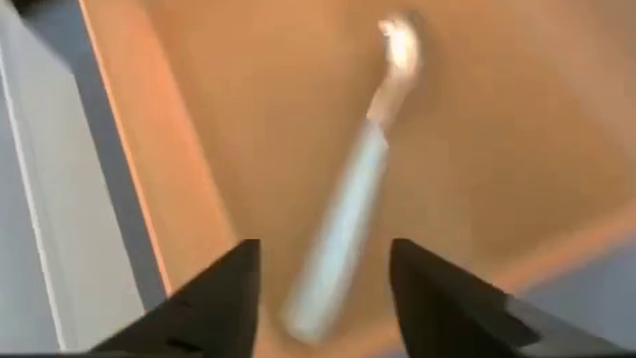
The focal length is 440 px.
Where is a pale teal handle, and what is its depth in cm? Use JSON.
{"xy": [313, 305], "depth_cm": 19.8}
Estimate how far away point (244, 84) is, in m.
0.240
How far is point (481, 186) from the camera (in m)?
0.197
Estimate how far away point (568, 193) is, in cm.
18.6
